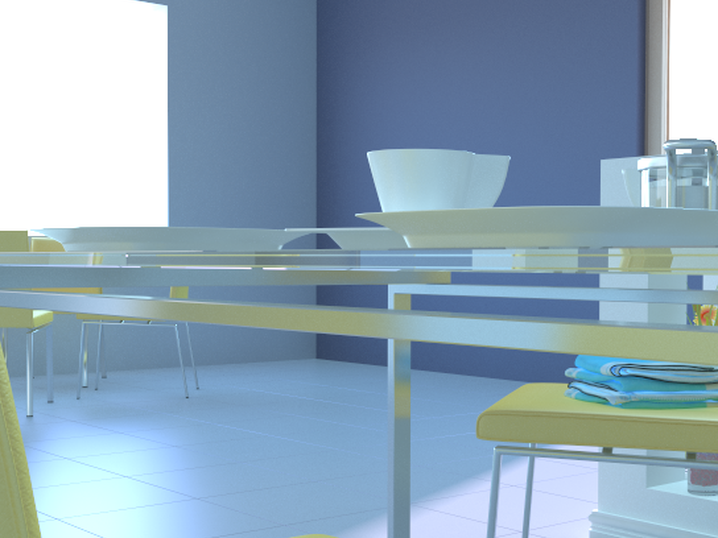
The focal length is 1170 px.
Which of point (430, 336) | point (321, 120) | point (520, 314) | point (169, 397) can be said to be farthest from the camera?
point (321, 120)

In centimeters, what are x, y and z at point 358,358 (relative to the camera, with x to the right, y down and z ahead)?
(0, 52, 678)

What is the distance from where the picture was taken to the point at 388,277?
1.57 metres

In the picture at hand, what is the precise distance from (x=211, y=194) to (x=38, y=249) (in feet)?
3.63

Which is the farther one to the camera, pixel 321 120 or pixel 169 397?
pixel 321 120

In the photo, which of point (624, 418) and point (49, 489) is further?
point (49, 489)

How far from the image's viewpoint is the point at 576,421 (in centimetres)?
156

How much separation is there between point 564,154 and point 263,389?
5.83 ft

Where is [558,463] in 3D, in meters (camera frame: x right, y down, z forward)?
(0.58, 0.57, 3.36)

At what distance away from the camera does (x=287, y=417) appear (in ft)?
14.5

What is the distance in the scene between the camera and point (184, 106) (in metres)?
6.59

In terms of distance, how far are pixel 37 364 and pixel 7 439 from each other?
5.97m

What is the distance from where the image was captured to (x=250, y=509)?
109 inches

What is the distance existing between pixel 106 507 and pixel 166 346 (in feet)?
12.3

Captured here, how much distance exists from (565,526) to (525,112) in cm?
343

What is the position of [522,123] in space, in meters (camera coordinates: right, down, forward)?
(0.80, -0.71, 5.71)

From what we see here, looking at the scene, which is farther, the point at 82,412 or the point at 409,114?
the point at 409,114

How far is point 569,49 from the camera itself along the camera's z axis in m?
5.45

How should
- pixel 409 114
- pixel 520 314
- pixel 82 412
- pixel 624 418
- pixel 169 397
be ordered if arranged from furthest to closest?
pixel 409 114 → pixel 520 314 → pixel 169 397 → pixel 82 412 → pixel 624 418

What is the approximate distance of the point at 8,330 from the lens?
19.8ft

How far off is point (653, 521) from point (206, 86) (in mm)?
4853

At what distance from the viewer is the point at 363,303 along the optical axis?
6.74 meters

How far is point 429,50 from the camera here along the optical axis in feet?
20.6
